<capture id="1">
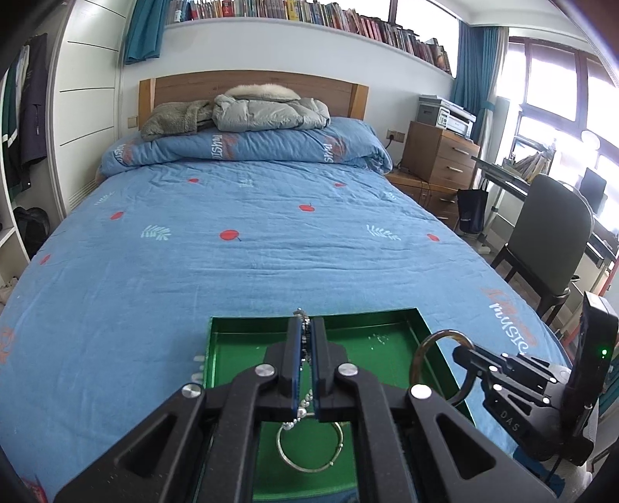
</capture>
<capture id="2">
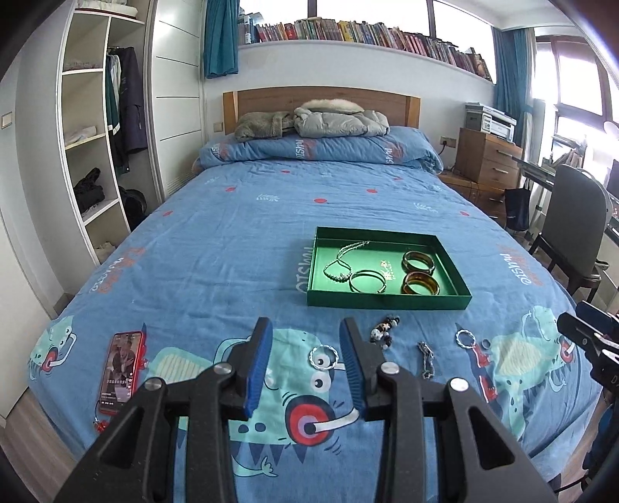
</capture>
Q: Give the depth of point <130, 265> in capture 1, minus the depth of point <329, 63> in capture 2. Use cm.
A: -98.7
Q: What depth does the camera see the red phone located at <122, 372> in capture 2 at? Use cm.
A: 26.2
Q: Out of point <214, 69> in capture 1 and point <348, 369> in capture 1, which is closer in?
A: point <348, 369> in capture 1
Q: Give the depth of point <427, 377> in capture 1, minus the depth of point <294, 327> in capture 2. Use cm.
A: -8.4
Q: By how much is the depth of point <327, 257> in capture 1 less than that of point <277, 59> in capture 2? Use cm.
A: 86.2
